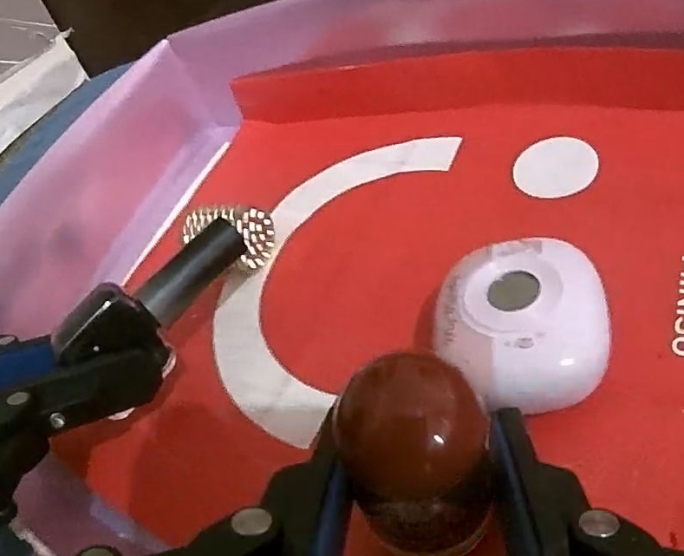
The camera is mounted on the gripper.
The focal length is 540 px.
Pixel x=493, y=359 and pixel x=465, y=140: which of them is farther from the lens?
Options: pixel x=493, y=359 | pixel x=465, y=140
pixel x=465, y=140
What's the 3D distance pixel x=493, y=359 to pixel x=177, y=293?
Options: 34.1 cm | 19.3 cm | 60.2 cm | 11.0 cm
11.0 cm
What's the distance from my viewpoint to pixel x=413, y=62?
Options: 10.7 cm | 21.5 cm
21.5 cm
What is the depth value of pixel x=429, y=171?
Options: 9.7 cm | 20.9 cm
20.9 cm
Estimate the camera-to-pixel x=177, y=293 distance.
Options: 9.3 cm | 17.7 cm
17.7 cm
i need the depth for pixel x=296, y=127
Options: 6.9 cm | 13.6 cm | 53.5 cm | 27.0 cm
27.0 cm
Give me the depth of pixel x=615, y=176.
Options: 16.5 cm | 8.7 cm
16.5 cm
